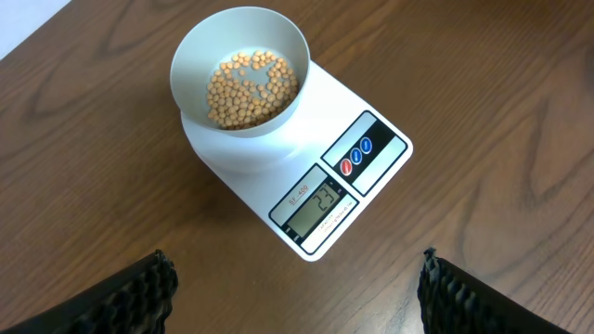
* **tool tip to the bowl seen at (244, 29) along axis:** 9.3 inches.
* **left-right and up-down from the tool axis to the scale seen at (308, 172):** Right 0.3 inches / down 2.3 inches.
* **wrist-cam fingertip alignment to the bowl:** Left 2.0 inches / up 2.5 inches.
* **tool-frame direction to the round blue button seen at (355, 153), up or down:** Down.
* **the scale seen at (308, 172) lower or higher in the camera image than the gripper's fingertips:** Higher.
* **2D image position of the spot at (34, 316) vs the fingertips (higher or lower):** Lower.
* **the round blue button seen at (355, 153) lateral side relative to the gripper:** Right.
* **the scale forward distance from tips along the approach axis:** 7.3 inches.
